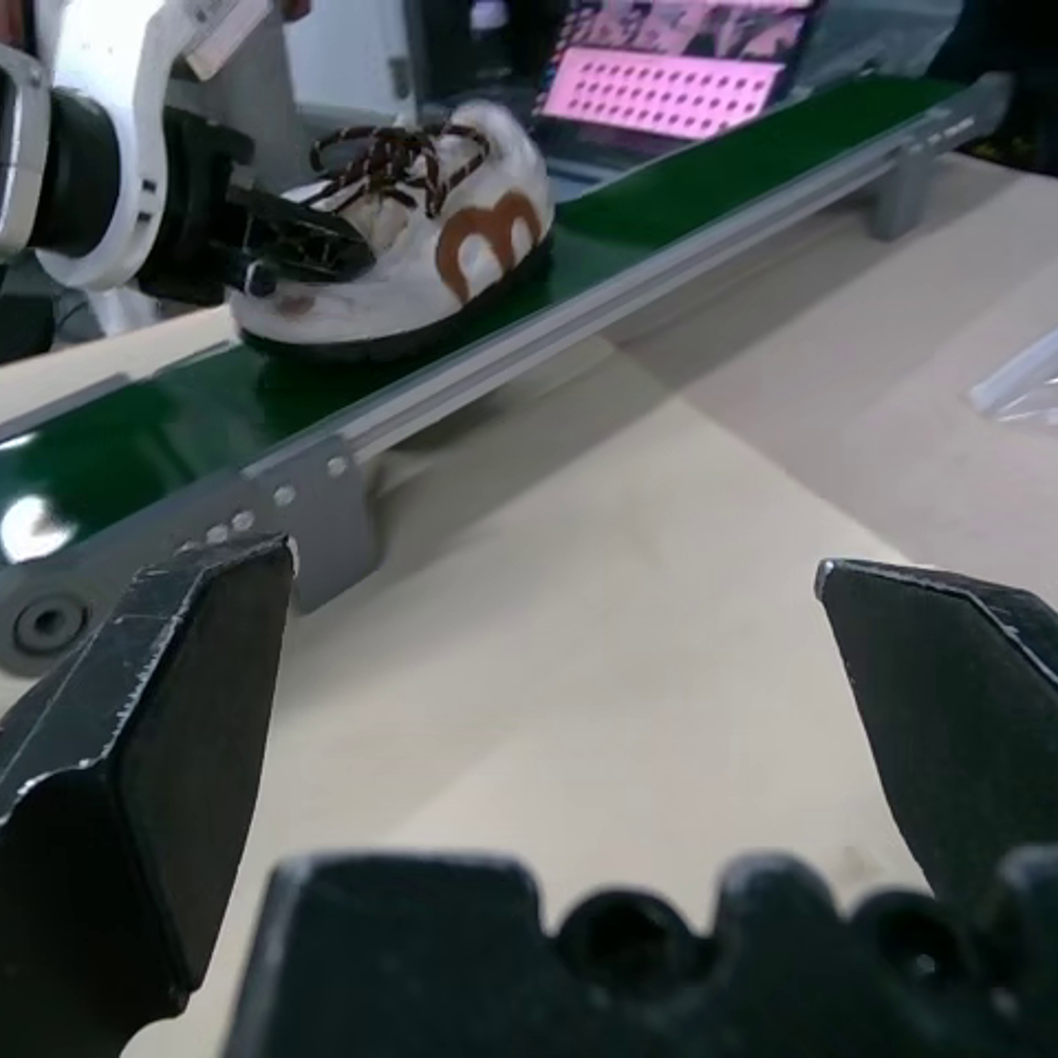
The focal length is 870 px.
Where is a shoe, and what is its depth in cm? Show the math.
Position in the image: (450, 203)
Edge pixels: (365, 128), (414, 354)
Apparent size = sqrt((414 - 365)^2 + (354 - 128)^2) = 231 px
True size ≈ 10.0 cm
Distance = focal length * true size / apparent size = 870 * 10.0 / 231 = 37.7 cm
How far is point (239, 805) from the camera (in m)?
0.08
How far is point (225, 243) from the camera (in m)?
0.31
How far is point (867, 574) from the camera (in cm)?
9.4
